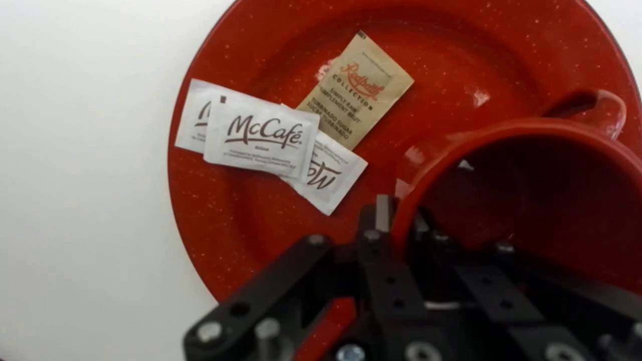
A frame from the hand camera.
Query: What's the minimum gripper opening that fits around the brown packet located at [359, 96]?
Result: around 5.7cm
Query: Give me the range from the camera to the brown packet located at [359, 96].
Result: around 21.7cm
